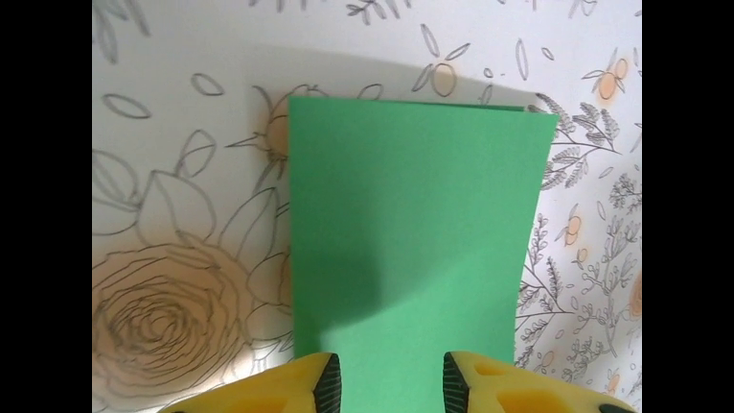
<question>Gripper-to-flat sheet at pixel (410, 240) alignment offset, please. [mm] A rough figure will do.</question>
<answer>right: 5mm, up: 23mm</answer>
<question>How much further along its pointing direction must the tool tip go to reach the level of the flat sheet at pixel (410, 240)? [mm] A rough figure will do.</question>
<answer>26mm</answer>
